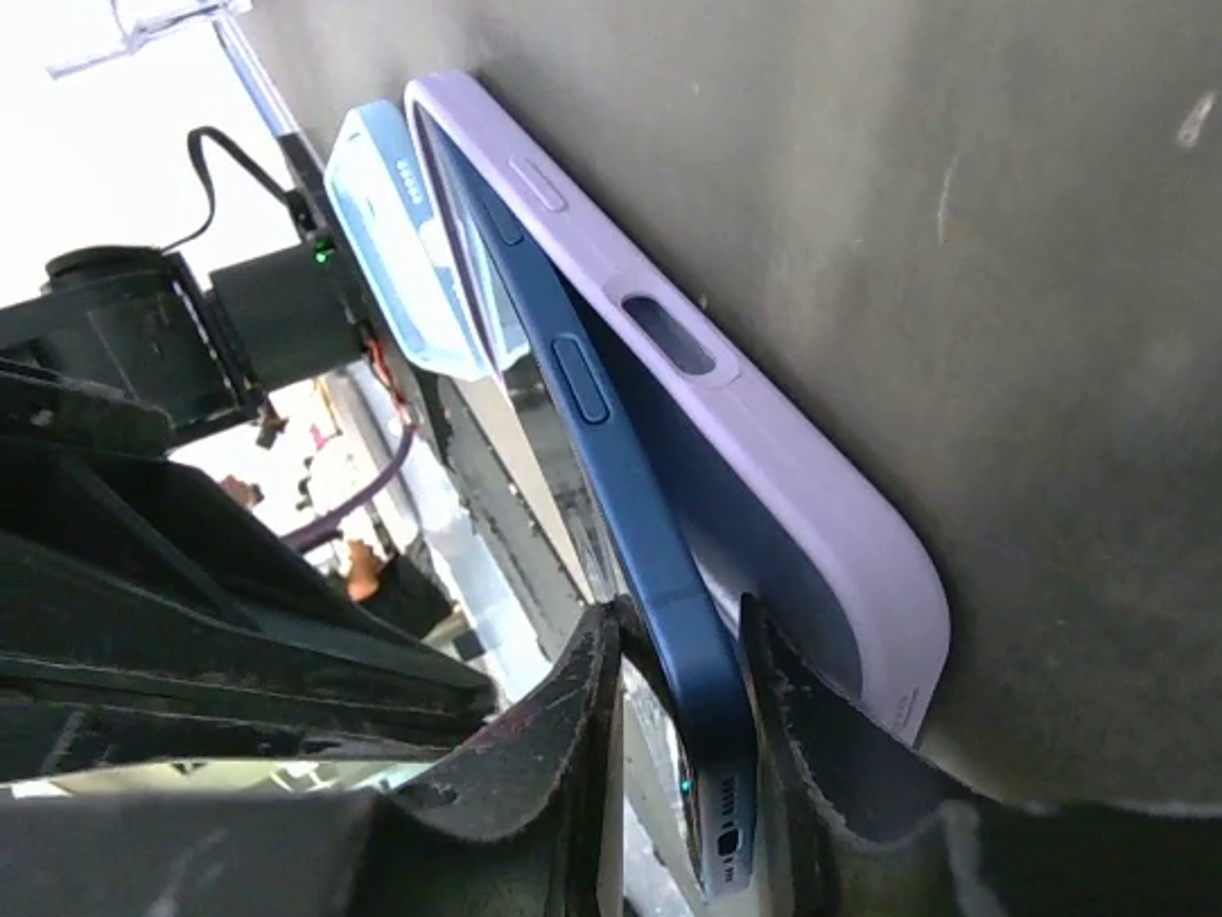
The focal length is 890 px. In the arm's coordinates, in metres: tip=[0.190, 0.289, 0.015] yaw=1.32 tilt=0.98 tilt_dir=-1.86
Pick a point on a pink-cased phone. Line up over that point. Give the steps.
Pink-cased phone: pixel (784, 525)
Where the gripper would land: (759, 587)
Error right in the picture: about 0.021 m
Error up in the picture: about 0.047 m
Picture right, in the arm's axes = (cos(yaw), sin(yaw)) = (cos(1.32), sin(1.32)) = (0.248, 0.969)
Picture up, in the arm's axes = (-sin(yaw), cos(yaw)) = (-0.969, 0.248)
Move = error right * picture right + error up * picture up = 0.021 * (0.248, 0.969) + 0.047 * (-0.969, 0.248) = (-0.040, 0.032) m
Target = tip + move = (0.190, 0.289) + (-0.040, 0.032) = (0.150, 0.321) m
Distance to move = sqrt((-0.040)^2 + 0.032^2) = 0.051 m
Lined up already (within 0.02 m)? 0.051 >= 0.02, so no
